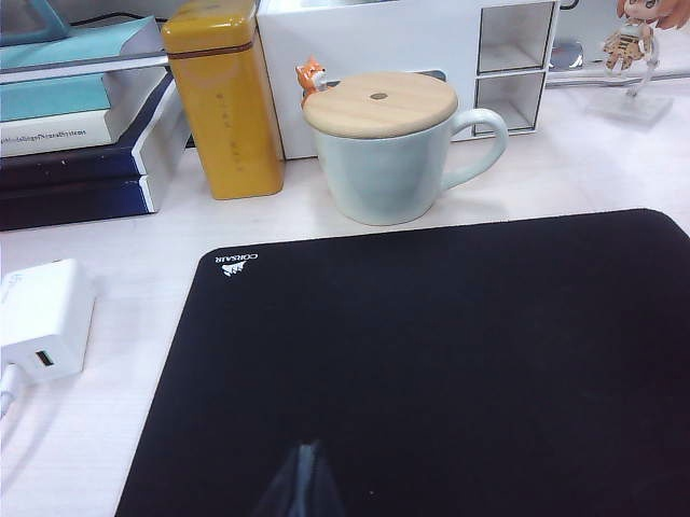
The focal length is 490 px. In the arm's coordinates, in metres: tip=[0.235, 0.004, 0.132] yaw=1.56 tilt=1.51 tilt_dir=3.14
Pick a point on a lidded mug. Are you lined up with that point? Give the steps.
Lidded mug: at (388, 145)
Spot straight below the gripper: below the image
Gap right in the image ≈ 0.023 m
Gap up in the image ≈ 0.241 m
Image right, in the arm's axes = (cos(yaw), sin(yaw)) = (cos(1.56), sin(1.56)) = (0.011, 1.000)
Image up, in the arm's axes = (-sin(yaw), cos(yaw)) = (-1.000, 0.011)
Move = gap right × image right + gap up × image up = 0.023 × (0.011, 1.000) + 0.241 × (-1.000, 0.011) = (-0.241, 0.026) m
New position = tip + move = (0.235, 0.004) + (-0.241, 0.026) = (-0.006, 0.030) m
Distance to move = √((-0.241)² + 0.026²) = 0.242 m
Lined up (within 0.02 m)? 0.242 ≥ 0.02, so no
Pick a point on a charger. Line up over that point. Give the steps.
Charger: at (42, 317)
Spot straight below the gripper: below the image
Gap right in the image ≈ -0.182 m
Gap up in the image ≈ 0.150 m
Image right, in the arm's axes = (cos(yaw), sin(yaw)) = (cos(1.56), sin(1.56)) = (0.011, 1.000)
Image up, in the arm's axes = (-sin(yaw), cos(yaw)) = (-1.000, 0.011)
Move = gap right × image right + gap up × image up = -0.182 × (0.011, 1.000) + 0.150 × (-1.000, 0.011) = (-0.152, -0.180) m
New position = tip + move = (0.235, 0.004) + (-0.152, -0.180) = (0.083, -0.176) m
Distance to move = √((-0.152)² + (-0.180)²) = 0.236 m
Lined up before the move (within 0.02 m)? 0.236 ≥ 0.02, so no
